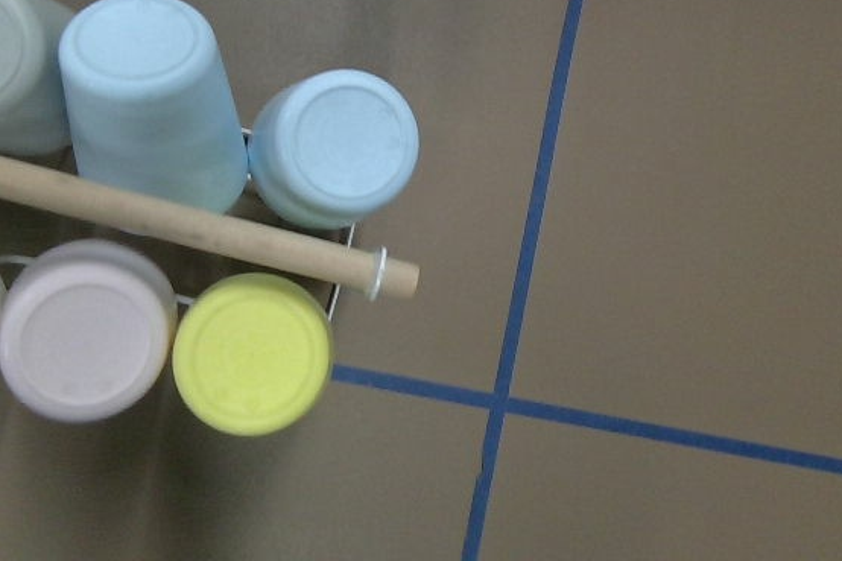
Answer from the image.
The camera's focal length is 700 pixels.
**Let me know the depth of the wooden dowel. Give it in mm.**
258 mm

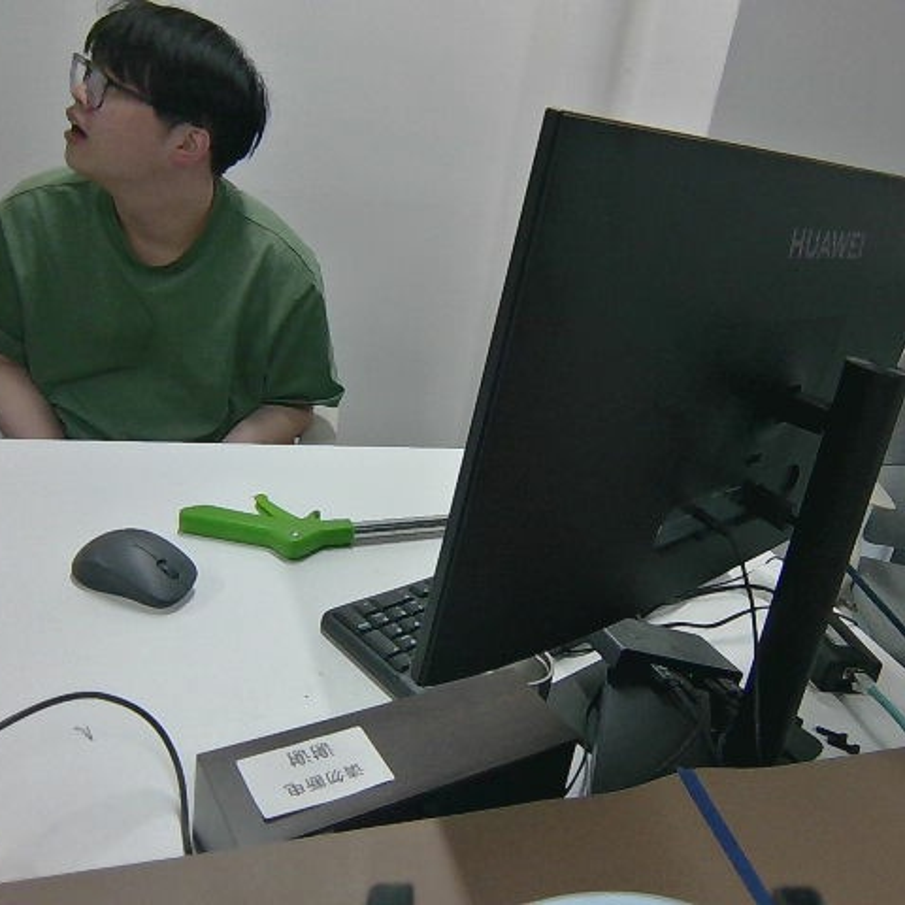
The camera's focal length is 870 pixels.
**Let me know the depth of the white label. Give it in mm.**
515 mm

